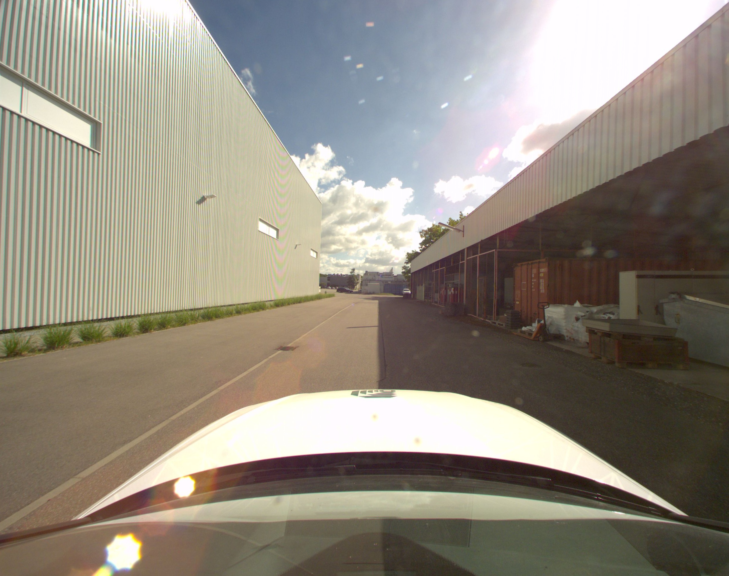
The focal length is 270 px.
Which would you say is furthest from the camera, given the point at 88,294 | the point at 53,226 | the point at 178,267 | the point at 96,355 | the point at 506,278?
the point at 506,278

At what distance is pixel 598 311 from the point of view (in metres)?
7.80

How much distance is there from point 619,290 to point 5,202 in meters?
15.6

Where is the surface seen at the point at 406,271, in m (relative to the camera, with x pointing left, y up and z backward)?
(-6.84, 2.78, -50.62)

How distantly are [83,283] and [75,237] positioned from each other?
4.73 ft

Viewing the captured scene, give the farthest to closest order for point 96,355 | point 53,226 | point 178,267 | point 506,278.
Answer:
point 506,278 > point 178,267 > point 53,226 > point 96,355

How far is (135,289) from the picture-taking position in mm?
10514

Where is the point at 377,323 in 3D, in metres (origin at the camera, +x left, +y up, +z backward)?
(-0.33, -1.61, -12.15)

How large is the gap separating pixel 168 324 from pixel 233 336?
2411 millimetres

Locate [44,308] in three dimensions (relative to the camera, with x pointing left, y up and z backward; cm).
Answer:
(912, -63, -766)

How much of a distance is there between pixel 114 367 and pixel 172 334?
3.22 metres

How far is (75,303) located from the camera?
842 centimetres

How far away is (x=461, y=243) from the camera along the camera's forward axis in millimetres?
16515

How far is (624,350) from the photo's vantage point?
5.31m

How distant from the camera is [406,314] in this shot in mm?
16221

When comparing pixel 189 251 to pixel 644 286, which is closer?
pixel 644 286

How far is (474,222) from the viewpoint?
46.8 feet

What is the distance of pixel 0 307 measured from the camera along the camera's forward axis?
22.1 ft

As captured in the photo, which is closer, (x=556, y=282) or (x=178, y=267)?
(x=556, y=282)

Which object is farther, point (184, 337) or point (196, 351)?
point (184, 337)

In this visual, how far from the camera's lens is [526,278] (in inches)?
420

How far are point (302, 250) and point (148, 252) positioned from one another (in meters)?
22.3

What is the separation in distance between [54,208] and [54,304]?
2724 millimetres
